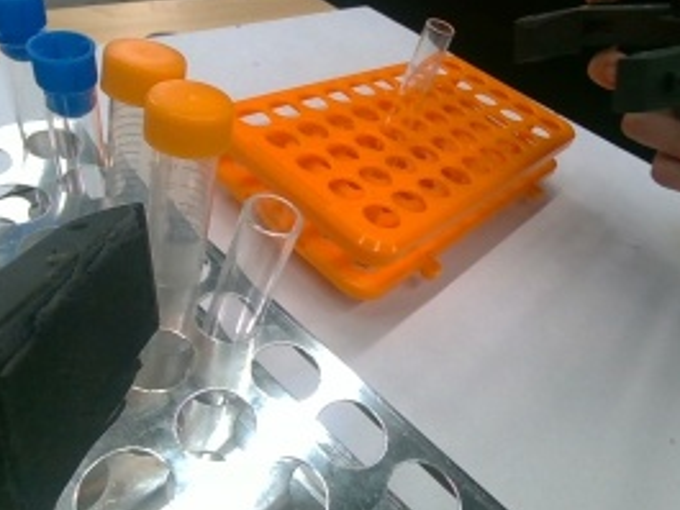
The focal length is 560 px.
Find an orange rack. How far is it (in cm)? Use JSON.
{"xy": [399, 172], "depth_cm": 28.9}
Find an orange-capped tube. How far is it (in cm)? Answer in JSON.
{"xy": [186, 108], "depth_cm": 12.9}
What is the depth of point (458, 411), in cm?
24.4
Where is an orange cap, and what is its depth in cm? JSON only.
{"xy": [139, 62], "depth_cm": 14.1}
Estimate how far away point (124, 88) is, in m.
0.141
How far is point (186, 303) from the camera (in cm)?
15.5
